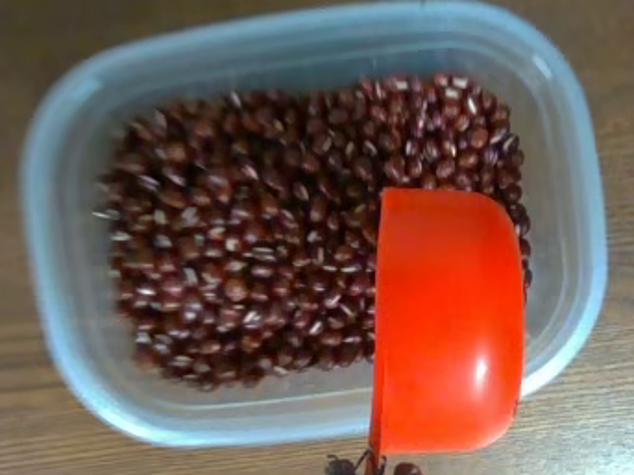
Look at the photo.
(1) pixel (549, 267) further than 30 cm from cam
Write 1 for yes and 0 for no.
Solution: 0
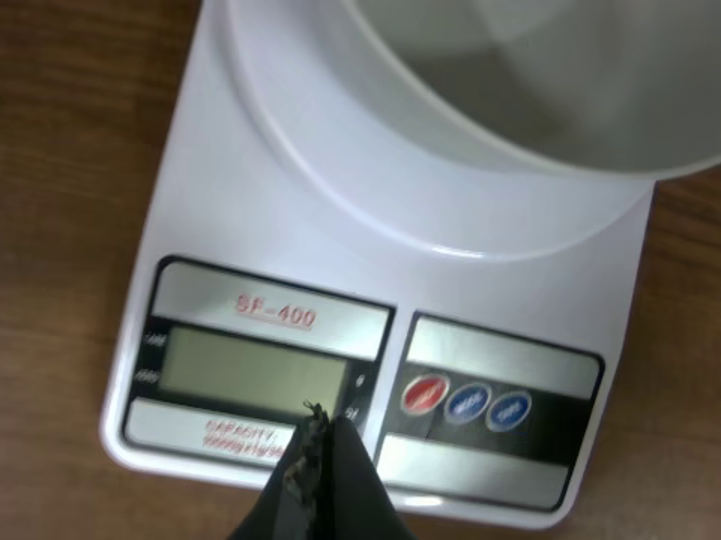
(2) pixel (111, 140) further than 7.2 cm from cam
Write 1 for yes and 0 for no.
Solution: 1
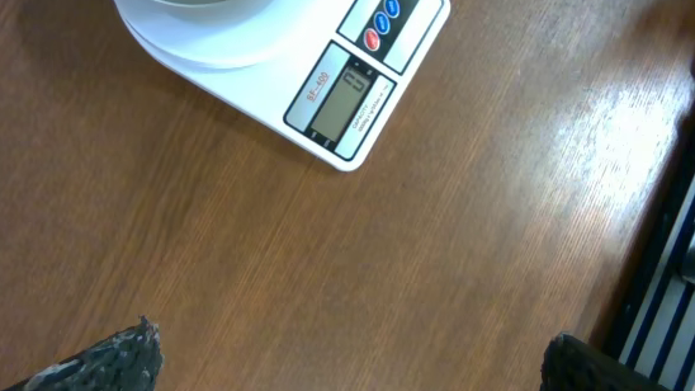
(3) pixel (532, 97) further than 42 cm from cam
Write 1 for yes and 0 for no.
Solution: 0
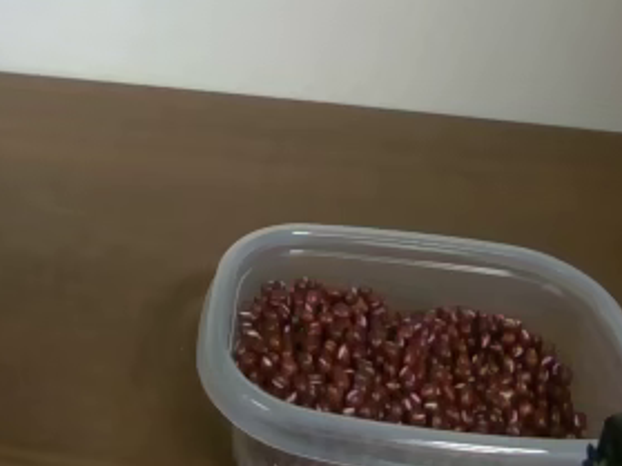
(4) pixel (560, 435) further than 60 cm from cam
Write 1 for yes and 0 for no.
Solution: 0
